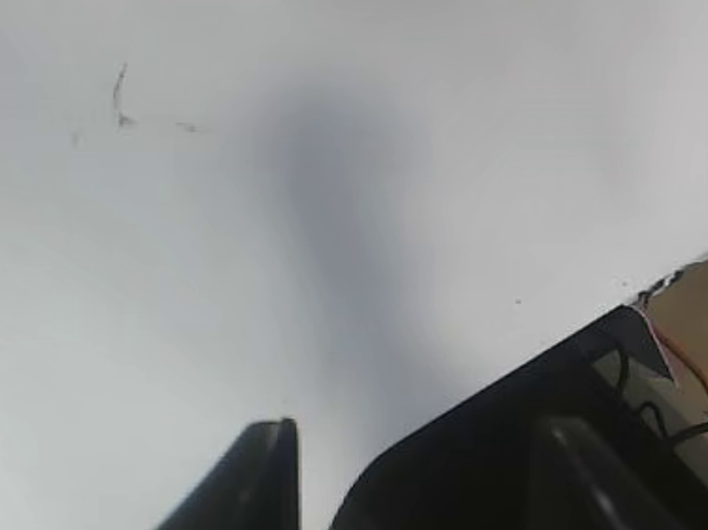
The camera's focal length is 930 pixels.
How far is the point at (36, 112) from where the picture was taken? 32.0 cm
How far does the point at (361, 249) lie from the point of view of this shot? 34.9 cm
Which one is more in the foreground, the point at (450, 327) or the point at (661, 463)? The point at (450, 327)
